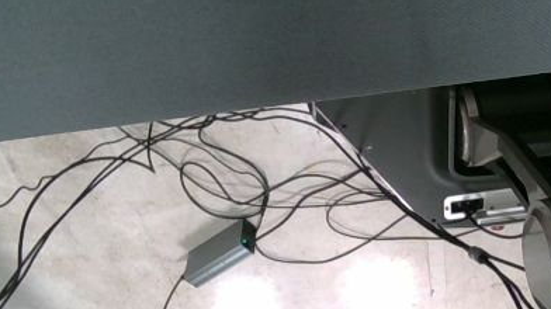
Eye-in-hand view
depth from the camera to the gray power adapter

about 130.4 centimetres

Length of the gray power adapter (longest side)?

about 21.5 centimetres

